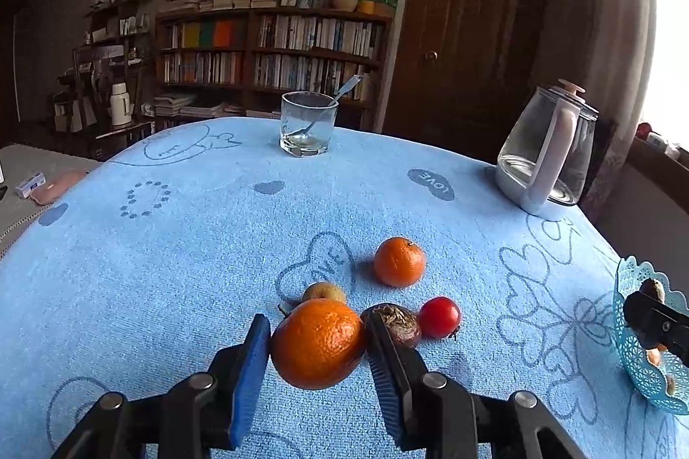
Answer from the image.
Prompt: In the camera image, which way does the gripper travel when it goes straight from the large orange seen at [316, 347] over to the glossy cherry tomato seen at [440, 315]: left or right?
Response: right

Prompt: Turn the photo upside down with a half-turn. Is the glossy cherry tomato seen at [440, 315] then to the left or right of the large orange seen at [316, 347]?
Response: left

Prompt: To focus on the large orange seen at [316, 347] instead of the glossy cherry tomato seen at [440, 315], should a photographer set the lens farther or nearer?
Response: nearer

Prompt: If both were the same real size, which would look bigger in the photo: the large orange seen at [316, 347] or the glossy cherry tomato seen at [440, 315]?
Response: the large orange

